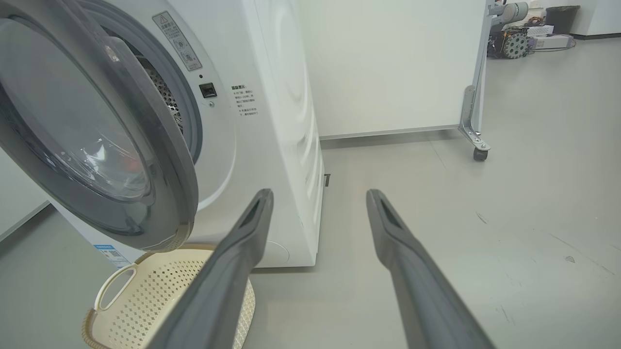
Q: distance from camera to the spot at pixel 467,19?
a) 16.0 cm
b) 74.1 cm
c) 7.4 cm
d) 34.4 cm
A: b)
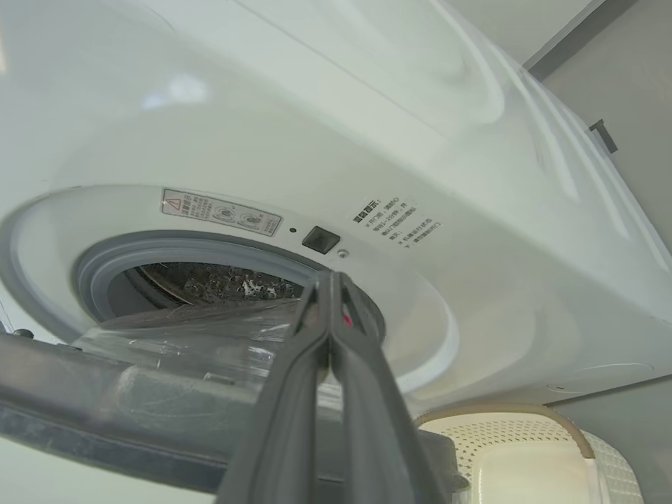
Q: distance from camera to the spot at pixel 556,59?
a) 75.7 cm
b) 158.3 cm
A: a)
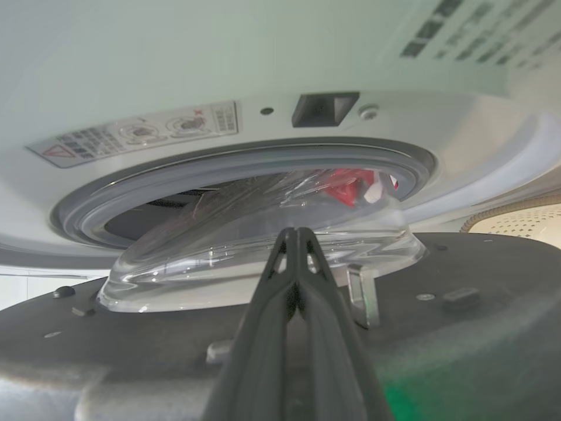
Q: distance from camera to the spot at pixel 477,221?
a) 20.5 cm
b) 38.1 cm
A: b)
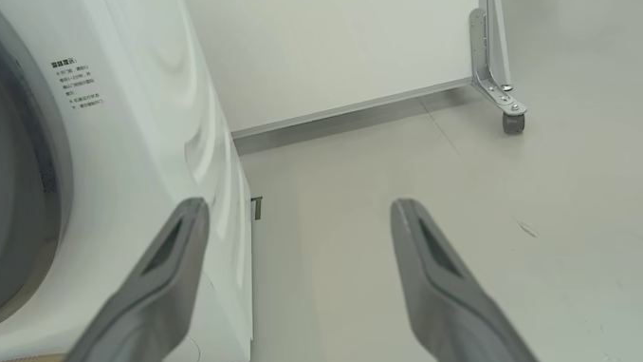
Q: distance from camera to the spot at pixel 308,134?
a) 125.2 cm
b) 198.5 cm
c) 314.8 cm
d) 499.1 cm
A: a)
